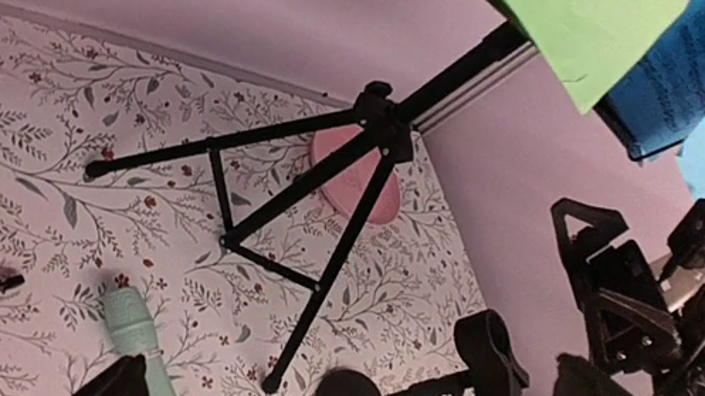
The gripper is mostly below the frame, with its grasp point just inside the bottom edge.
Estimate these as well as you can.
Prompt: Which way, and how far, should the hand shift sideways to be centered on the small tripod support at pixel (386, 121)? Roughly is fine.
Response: right by 1 inch

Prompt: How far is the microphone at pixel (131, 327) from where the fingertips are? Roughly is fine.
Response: 15 inches

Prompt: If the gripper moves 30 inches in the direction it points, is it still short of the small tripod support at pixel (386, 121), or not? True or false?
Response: false

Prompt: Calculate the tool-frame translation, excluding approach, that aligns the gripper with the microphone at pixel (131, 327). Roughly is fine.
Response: left by 8 inches, down by 9 inches

